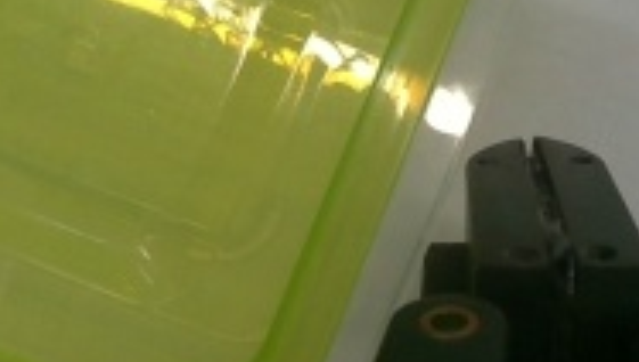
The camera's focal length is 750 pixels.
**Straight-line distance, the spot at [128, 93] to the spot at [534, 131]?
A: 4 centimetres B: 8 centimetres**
B: 8 centimetres

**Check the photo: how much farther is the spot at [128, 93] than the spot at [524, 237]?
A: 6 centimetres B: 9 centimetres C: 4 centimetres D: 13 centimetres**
A: 6 centimetres

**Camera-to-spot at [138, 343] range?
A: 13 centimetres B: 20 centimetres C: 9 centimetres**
A: 13 centimetres

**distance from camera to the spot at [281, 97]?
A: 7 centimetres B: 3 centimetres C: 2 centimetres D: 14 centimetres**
D: 14 centimetres

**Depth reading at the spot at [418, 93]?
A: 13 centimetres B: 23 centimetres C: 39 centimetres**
A: 13 centimetres

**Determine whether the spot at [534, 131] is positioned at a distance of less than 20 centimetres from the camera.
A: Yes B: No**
A: Yes

